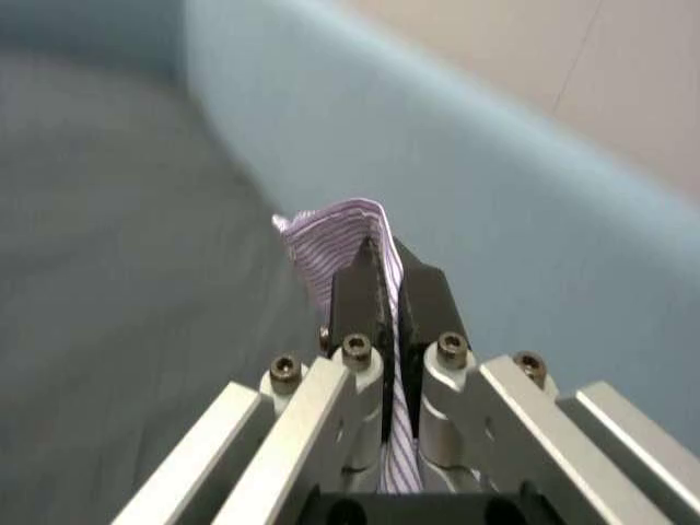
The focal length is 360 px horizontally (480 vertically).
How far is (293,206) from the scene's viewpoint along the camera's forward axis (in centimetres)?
85.7

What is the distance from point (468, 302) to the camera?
0.554 m

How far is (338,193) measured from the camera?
0.744 m

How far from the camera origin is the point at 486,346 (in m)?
0.544
